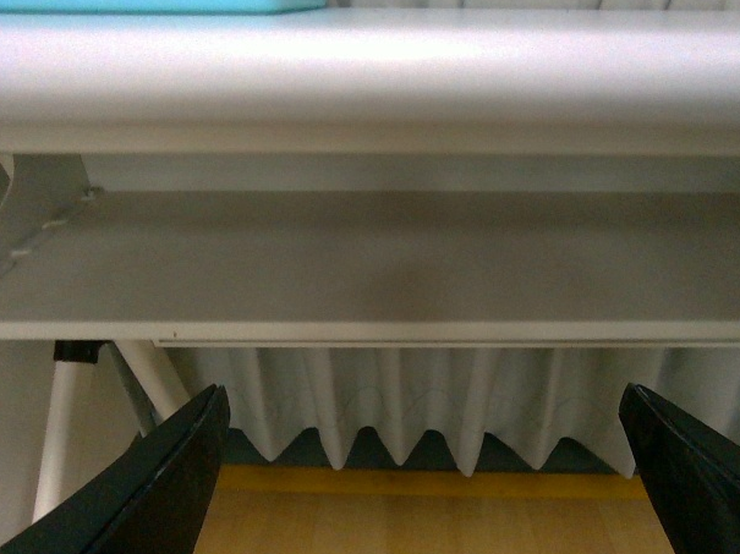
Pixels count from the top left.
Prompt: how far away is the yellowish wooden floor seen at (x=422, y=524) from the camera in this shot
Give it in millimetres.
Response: It's about 771 millimetres away.

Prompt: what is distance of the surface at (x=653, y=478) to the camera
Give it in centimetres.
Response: Maybe 8.8 centimetres.

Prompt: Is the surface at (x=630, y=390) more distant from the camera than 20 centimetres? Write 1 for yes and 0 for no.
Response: 0

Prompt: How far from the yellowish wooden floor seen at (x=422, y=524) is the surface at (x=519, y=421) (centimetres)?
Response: roughly 23.4 centimetres

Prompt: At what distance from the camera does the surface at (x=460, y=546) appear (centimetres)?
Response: That's 74.6 centimetres.

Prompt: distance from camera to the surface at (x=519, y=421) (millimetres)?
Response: 828 millimetres.

